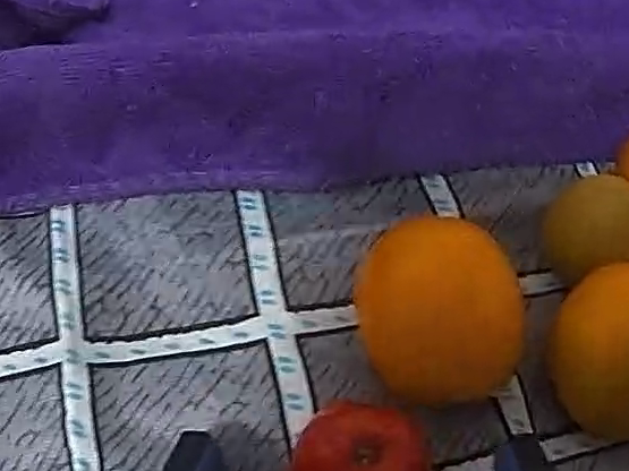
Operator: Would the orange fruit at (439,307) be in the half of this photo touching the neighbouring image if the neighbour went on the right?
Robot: Yes.
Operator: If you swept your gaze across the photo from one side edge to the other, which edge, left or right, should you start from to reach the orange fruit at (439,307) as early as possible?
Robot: Right.
